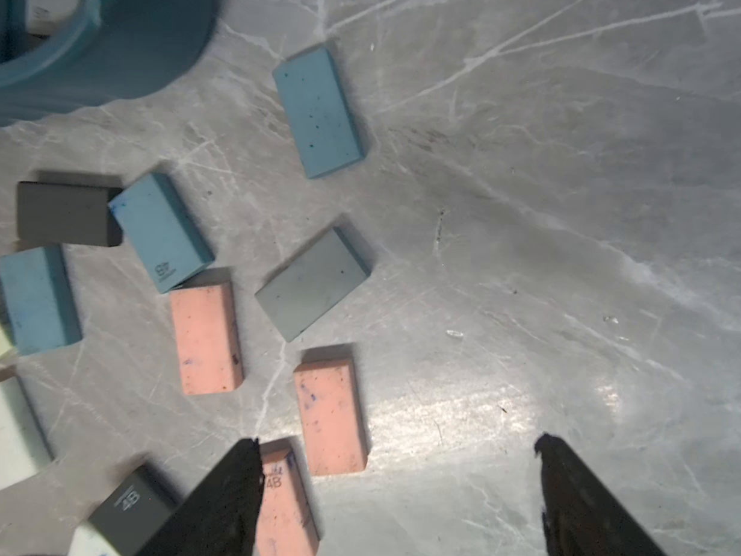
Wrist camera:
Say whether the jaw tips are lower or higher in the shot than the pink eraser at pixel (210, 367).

lower

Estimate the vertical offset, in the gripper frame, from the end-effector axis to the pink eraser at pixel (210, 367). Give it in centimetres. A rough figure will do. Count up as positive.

-4

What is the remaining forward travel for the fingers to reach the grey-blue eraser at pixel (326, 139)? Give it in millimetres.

102

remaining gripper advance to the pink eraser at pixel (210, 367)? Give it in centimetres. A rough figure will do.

7

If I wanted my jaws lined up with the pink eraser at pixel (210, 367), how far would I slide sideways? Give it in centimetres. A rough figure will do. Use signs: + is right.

-8

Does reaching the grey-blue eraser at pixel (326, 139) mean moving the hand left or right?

left

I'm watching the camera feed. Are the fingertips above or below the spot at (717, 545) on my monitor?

above

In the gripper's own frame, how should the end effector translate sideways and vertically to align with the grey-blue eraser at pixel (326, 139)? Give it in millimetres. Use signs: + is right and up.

-32, 44

